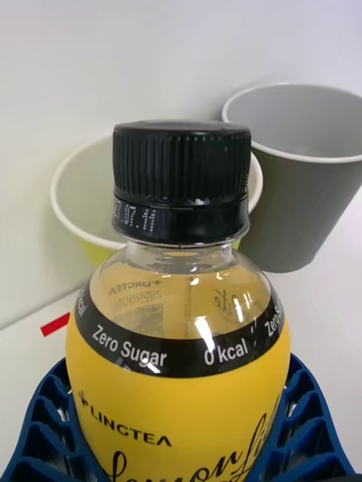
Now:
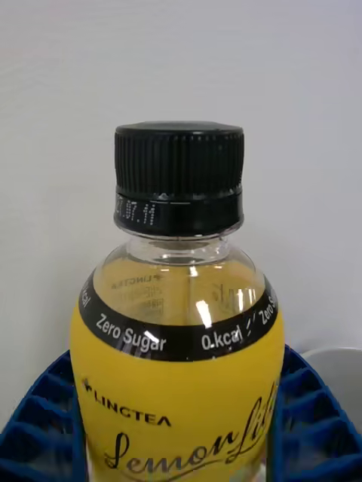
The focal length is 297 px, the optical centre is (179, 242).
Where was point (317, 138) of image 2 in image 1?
out of view
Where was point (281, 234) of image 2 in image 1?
out of view
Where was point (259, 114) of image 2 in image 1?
out of view
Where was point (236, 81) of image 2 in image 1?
out of view
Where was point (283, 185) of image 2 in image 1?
out of view
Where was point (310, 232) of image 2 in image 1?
out of view
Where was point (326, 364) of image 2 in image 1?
[272, 92]
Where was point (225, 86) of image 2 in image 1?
out of view
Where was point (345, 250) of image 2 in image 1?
out of view
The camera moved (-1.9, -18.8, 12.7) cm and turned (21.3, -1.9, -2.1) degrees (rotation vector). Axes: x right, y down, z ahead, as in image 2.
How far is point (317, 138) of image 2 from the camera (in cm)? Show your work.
Match in image 1: out of view, so can't triangulate
Estimated depth ≈ 27.9 cm
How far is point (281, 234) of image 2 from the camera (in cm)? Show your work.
Match in image 1: out of view, so can't triangulate
Estimated depth ≈ 28.2 cm
